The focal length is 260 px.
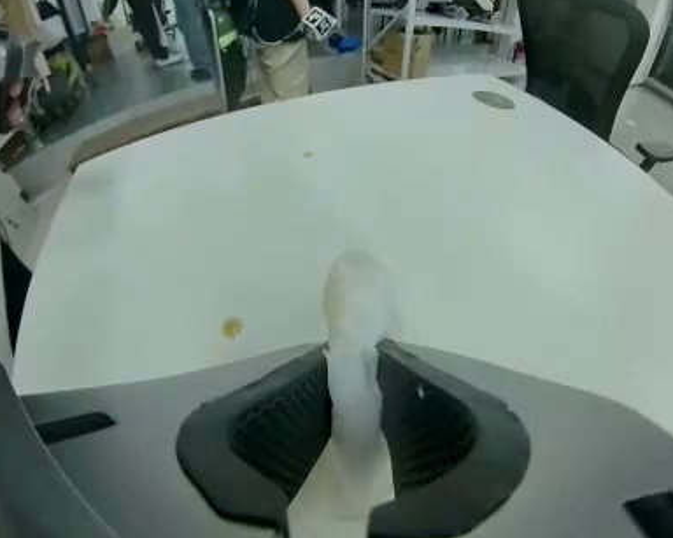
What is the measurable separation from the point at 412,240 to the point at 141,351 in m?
0.166

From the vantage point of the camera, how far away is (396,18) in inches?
52.16

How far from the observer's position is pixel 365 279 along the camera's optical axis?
0.402ft

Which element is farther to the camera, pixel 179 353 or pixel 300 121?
pixel 300 121

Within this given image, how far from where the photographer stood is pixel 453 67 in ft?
6.117

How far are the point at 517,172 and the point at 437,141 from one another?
7.9cm

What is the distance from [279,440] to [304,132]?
0.237 metres

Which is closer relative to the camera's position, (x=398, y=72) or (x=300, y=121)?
(x=300, y=121)

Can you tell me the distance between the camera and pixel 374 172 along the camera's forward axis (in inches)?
7.60

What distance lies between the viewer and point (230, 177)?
198mm

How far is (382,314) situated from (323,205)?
90 mm

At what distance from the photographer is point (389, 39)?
4.955 feet

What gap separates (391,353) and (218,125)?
279 millimetres

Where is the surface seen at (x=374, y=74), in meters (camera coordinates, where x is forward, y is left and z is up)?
(1.921, -0.316, 1.706)

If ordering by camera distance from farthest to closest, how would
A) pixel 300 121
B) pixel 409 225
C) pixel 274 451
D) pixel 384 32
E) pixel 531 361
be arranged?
1. pixel 384 32
2. pixel 300 121
3. pixel 409 225
4. pixel 531 361
5. pixel 274 451

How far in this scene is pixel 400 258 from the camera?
15.1 centimetres

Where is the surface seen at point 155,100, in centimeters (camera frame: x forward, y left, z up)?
(169.3, 155.3, 131.2)

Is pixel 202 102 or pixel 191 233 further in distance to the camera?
pixel 202 102

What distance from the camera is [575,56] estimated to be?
0.393 metres

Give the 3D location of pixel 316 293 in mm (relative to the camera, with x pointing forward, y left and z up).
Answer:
(143, 11, -13)

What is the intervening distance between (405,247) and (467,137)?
0.154 m

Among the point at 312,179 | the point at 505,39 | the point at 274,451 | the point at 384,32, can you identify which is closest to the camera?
the point at 274,451

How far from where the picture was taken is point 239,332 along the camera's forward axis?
133 mm
